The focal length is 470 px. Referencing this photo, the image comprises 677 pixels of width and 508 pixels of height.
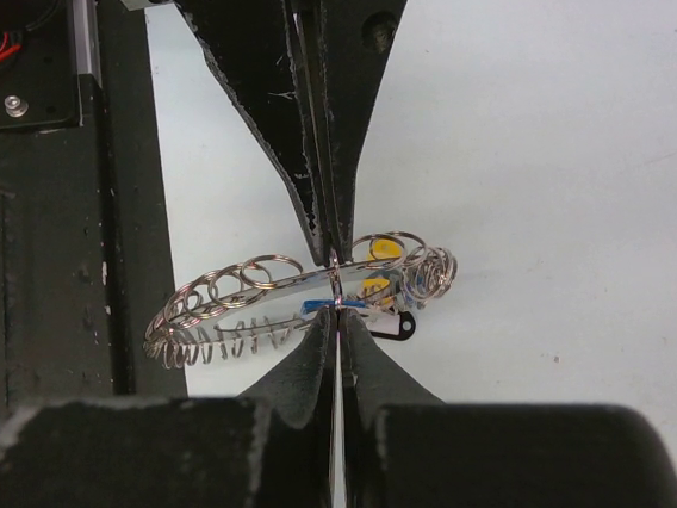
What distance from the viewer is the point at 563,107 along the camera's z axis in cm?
37.8

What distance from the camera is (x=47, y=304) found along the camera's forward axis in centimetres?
29.2

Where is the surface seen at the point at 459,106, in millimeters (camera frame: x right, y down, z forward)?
(95, -116, 367)

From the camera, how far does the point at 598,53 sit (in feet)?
1.304

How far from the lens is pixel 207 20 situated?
0.088 m

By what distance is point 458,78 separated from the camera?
374 millimetres

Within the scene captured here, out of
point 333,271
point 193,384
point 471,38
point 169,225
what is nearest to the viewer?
point 333,271

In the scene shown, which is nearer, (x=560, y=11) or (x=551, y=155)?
(x=551, y=155)

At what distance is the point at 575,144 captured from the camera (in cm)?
37.0

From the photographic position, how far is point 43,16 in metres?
0.336

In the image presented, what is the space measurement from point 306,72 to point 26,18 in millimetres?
331

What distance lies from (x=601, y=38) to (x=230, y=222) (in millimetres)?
353

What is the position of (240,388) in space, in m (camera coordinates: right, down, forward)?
(-0.062, 0.085, 0.294)

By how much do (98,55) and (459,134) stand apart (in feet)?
0.916

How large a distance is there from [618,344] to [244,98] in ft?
1.084

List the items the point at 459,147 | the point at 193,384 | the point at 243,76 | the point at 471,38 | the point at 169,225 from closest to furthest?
the point at 243,76, the point at 193,384, the point at 169,225, the point at 459,147, the point at 471,38

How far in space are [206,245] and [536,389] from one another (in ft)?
0.804

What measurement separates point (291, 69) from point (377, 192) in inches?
9.55

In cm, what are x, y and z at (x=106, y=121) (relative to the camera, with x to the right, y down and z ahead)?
(-16.9, -9.7, 34.1)

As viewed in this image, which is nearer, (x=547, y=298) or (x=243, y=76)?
(x=243, y=76)

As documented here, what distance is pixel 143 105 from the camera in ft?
1.129

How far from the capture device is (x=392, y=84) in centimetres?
36.6

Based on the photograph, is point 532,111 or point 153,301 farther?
point 532,111
